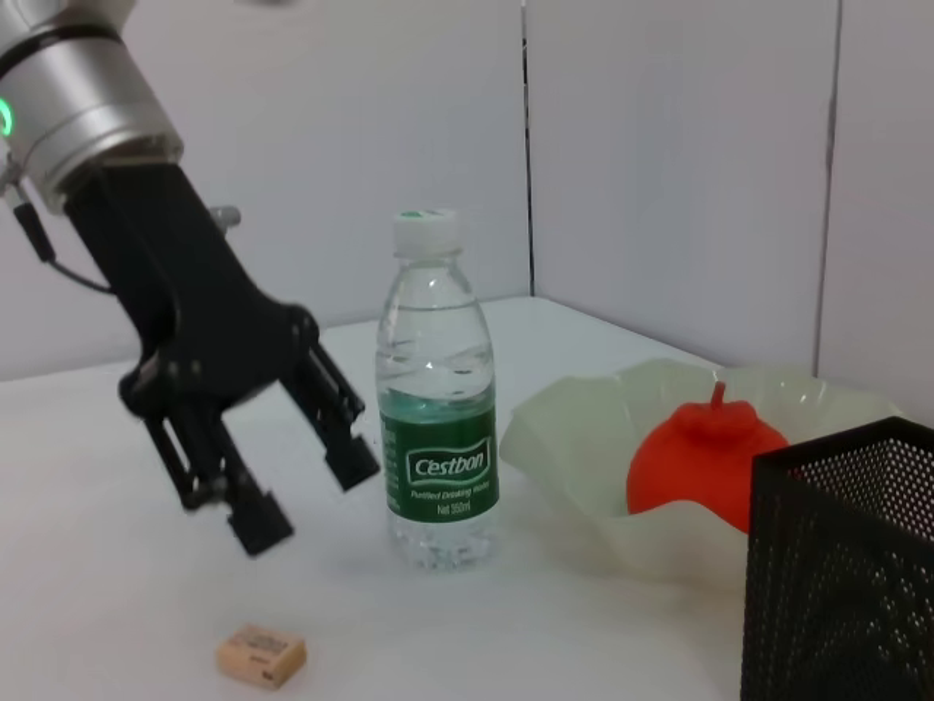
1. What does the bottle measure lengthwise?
0.179 metres.
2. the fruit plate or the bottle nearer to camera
The bottle.
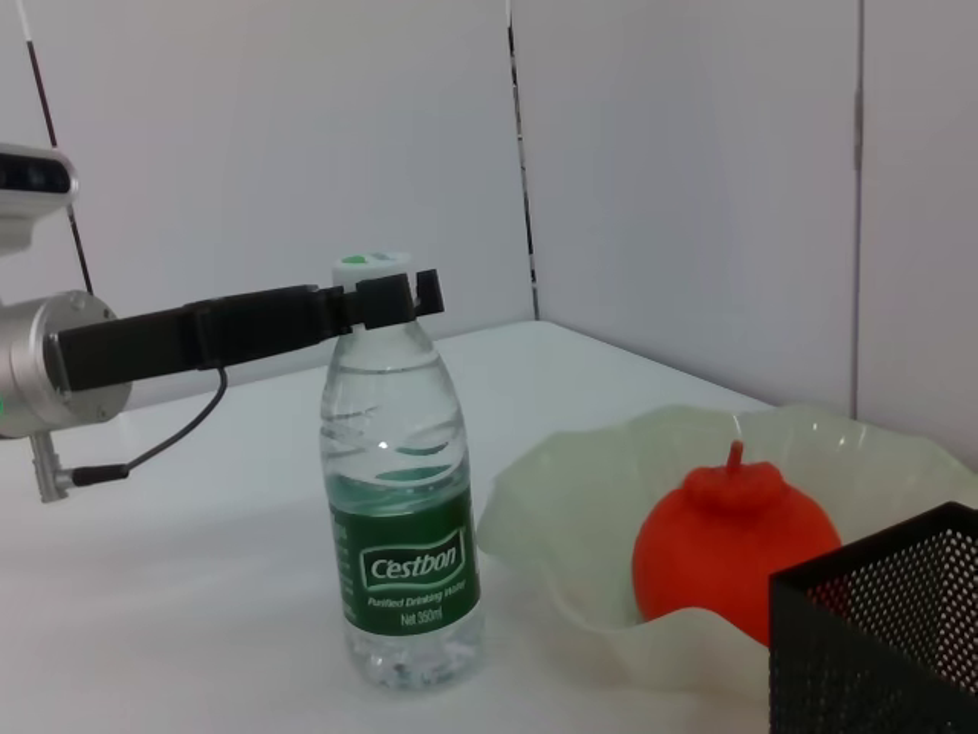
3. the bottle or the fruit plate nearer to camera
The bottle.
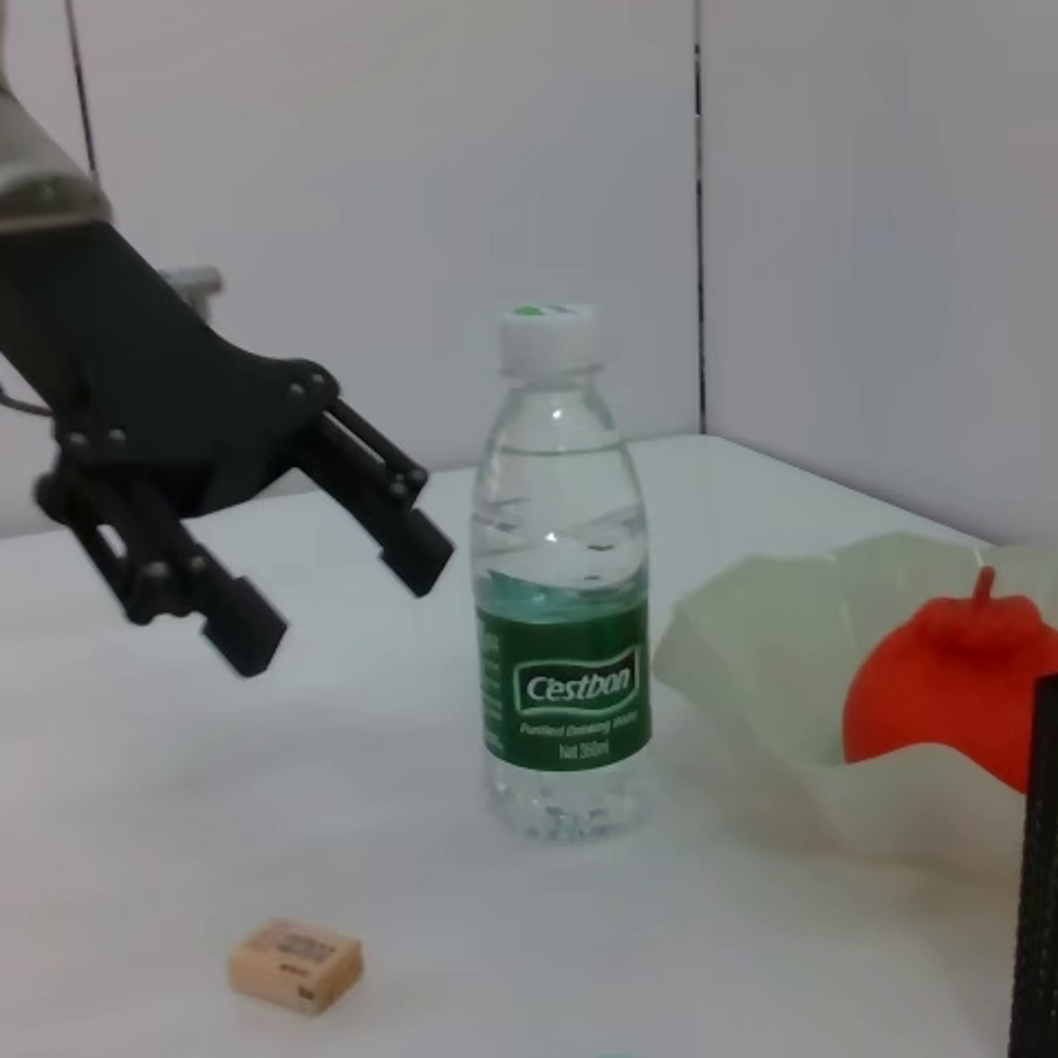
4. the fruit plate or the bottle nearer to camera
The bottle.
